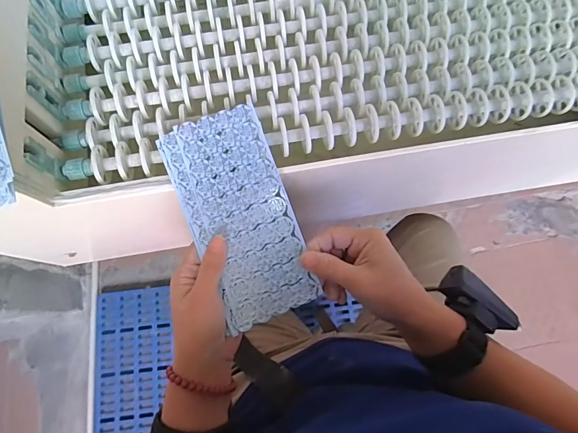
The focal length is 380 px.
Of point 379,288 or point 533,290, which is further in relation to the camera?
point 533,290

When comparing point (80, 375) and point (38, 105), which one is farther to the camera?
point (80, 375)

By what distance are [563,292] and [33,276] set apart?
1.596 metres

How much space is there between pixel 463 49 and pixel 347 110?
0.155 meters

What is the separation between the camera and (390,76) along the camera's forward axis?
1.414 feet

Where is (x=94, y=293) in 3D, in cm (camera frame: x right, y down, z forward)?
(-63.6, 24.5, 125.4)

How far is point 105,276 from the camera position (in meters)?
1.258

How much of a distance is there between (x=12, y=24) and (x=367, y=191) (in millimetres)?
558

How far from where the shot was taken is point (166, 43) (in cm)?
42.6

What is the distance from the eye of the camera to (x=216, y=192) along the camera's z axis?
365 mm

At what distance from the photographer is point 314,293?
359 millimetres

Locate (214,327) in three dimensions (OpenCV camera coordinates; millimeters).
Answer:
(-66, 94, 341)

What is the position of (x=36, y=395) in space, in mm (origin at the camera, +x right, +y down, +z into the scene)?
(-773, 541, 1200)

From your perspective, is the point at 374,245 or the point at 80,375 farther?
the point at 80,375

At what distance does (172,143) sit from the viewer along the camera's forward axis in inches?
14.52

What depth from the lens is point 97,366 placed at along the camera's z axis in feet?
3.915

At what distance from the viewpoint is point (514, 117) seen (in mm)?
438

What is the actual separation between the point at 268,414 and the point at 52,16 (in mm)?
481

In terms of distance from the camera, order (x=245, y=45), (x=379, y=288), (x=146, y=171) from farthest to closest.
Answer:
(x=245, y=45) > (x=146, y=171) > (x=379, y=288)

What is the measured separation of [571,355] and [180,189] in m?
1.441

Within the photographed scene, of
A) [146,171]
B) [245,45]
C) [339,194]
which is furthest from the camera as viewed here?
[339,194]

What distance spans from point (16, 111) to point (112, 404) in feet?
3.646

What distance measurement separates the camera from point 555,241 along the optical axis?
1.380 m
